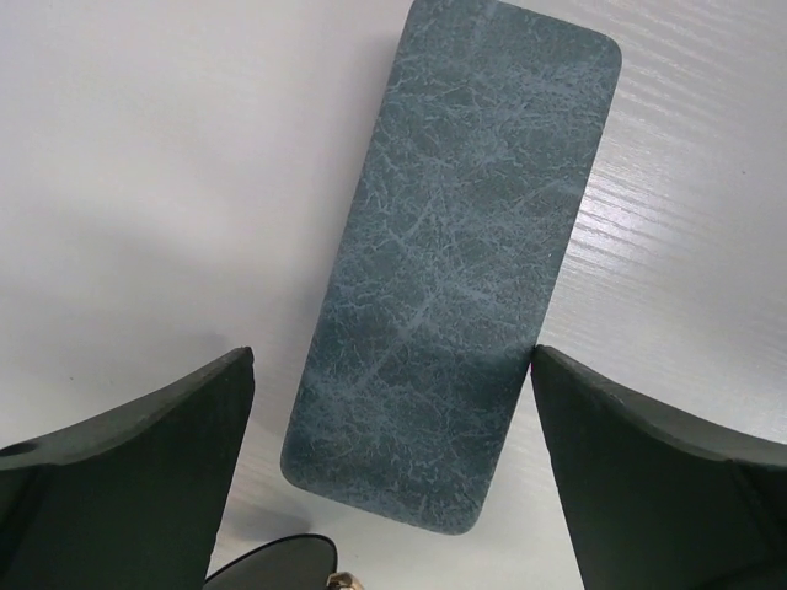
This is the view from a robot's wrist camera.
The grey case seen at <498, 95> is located eight centimetres from the end effector's fingertips.
